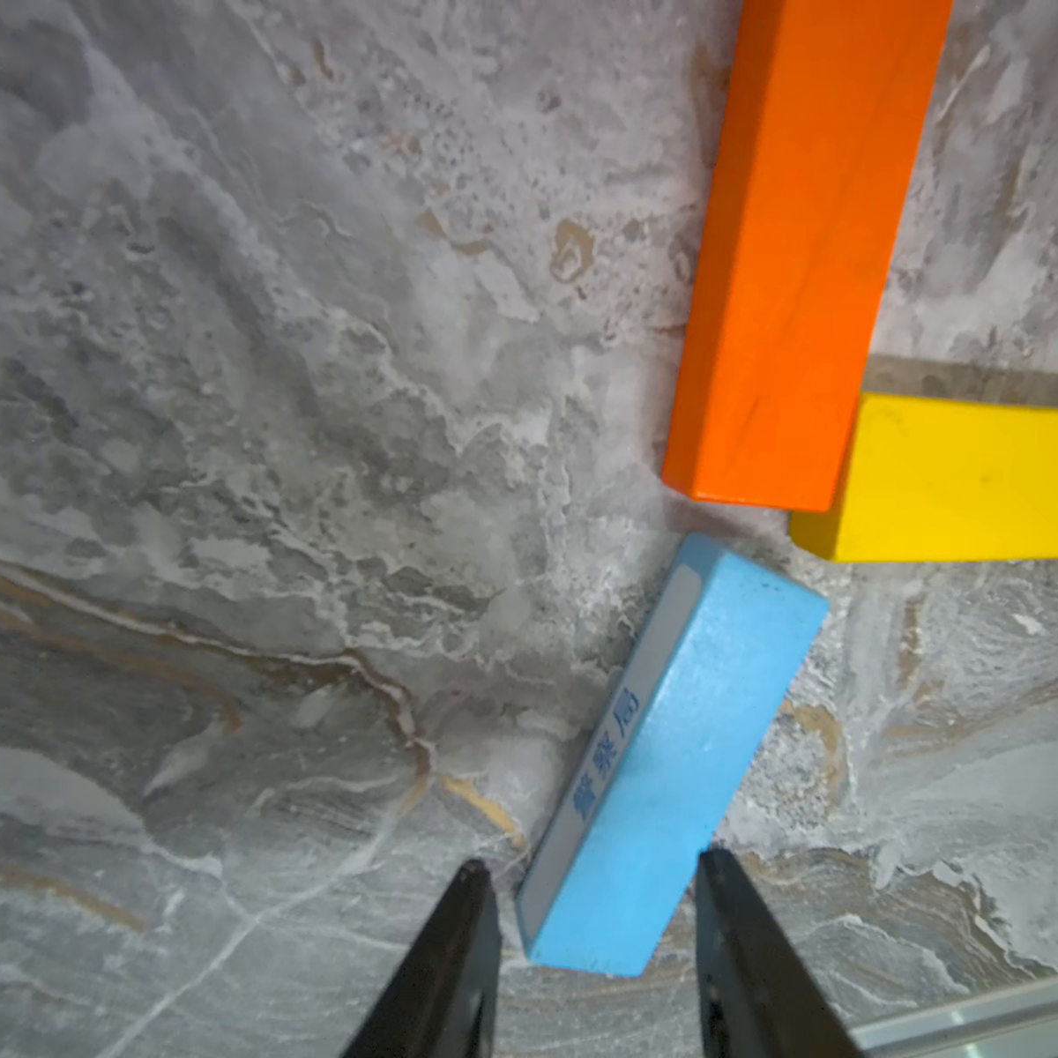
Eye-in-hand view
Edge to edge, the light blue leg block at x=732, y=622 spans 3 centimeters.
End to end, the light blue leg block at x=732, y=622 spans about 9 centimeters.
